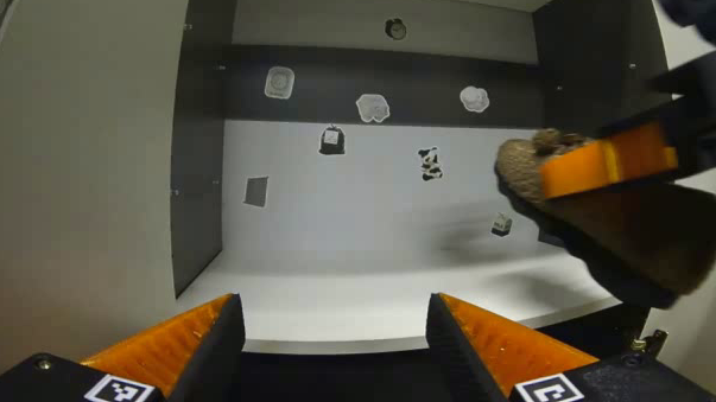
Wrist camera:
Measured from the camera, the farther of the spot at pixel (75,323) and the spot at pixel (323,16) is the spot at pixel (323,16).
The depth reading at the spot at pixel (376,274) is 0.442 m.
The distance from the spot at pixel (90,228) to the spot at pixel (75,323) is 0.047 m.
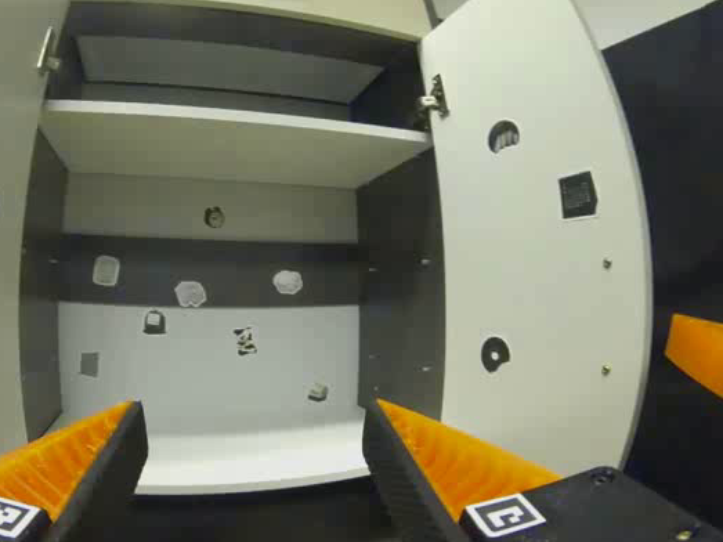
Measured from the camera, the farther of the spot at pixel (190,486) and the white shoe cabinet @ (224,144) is the white shoe cabinet @ (224,144).
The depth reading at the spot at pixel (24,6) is 0.228 m.
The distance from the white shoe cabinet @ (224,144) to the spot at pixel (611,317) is 0.471 m.
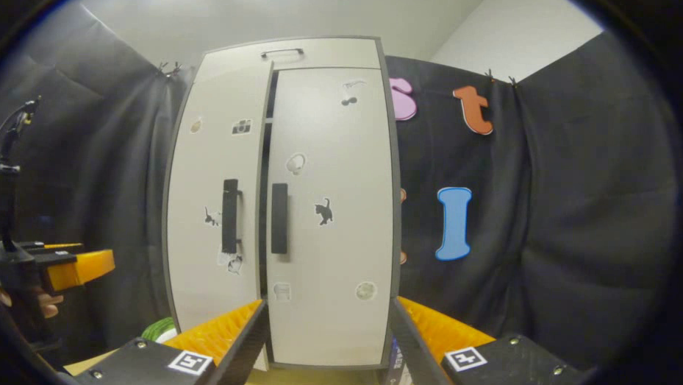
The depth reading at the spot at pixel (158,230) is 0.667 m.
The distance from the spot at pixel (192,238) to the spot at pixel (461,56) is 2.213 m.
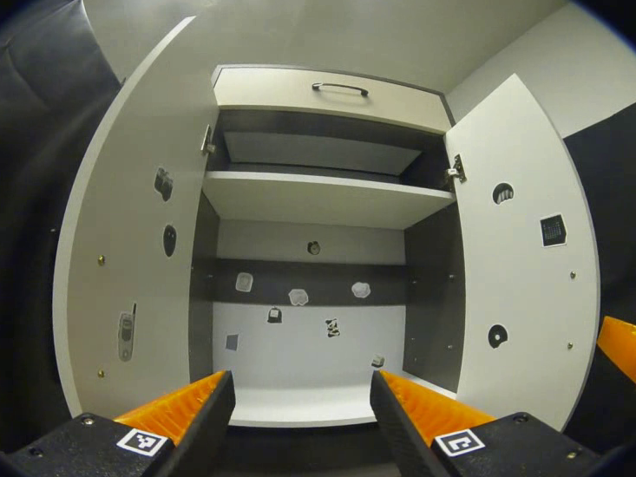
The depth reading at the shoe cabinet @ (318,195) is 0.517 m.
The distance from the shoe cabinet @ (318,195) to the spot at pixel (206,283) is 0.308 m.
